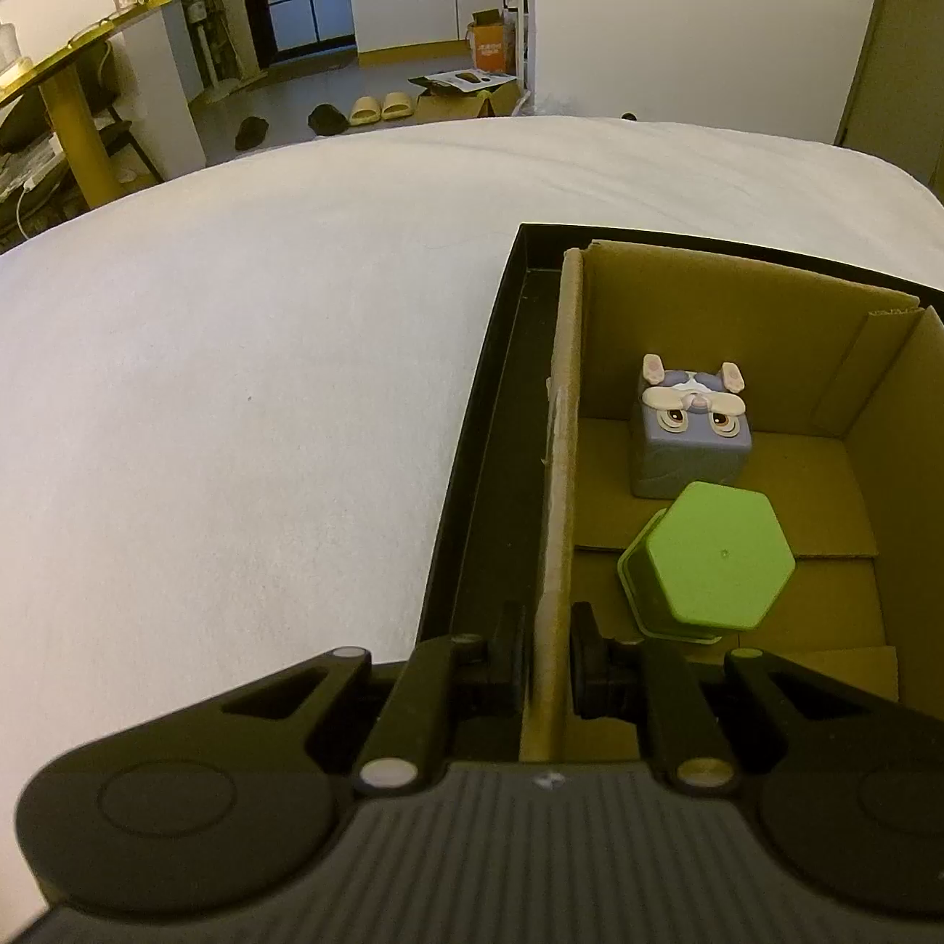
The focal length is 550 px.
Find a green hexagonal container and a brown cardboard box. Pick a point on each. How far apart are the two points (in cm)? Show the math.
Green hexagonal container: pixel (714, 559), depth ≈ 16.2 cm
Brown cardboard box: pixel (940, 451), depth ≈ 17.3 cm
Difference across the image ≈ 10.9 cm
Depth difference = 17.3 - 16.2 = 1.1 cm
Total distance = sqrt(difference across the image^2 + depth difference^2) = sqrt(10.9^2 + 1.1^2) = 11.0 cm
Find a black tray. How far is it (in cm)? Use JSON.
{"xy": [476, 465], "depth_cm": 24.0}
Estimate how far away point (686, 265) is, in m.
0.183
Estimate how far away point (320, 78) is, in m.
1.747
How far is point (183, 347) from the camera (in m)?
0.297
